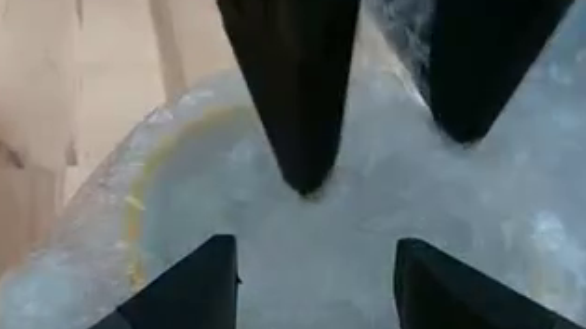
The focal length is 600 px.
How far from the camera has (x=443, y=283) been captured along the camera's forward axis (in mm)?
86

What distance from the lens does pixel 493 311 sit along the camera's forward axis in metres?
0.08

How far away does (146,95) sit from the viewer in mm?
300

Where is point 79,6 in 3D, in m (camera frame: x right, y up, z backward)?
(-0.125, 0.092, -0.345)

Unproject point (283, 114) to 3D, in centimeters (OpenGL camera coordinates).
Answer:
(-0.2, 1.0, -12.4)

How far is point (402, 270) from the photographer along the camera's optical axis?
104 mm

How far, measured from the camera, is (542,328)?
0.07 metres

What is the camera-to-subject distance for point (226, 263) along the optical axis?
0.305ft

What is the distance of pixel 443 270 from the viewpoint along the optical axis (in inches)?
3.58

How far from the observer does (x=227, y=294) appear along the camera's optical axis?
0.09m

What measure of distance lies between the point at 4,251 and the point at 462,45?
0.593ft

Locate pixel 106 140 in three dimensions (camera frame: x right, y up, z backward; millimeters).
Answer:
(-86, 11, -274)

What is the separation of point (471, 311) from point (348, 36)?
0.06 meters

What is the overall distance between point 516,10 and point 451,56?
0.68 inches

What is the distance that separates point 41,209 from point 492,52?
0.609ft

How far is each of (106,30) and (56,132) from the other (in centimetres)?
8.7

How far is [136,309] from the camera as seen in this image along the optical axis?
2.93 inches
